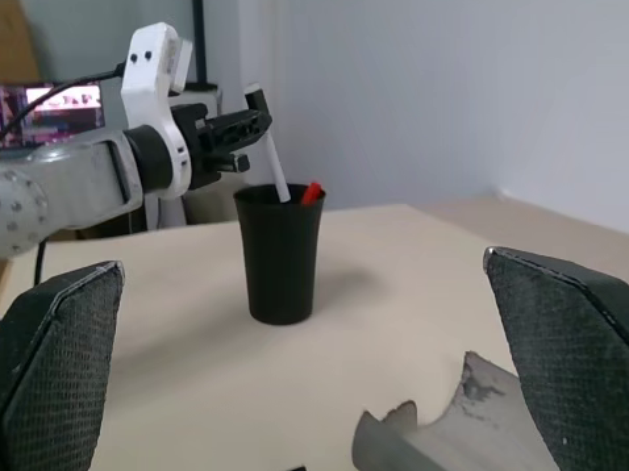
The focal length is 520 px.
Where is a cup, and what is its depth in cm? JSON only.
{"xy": [269, 288], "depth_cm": 45.3}
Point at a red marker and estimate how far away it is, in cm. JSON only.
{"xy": [313, 192], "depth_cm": 45.8}
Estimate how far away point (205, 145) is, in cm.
39.3
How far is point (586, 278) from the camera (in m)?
0.075
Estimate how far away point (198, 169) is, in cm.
39.0
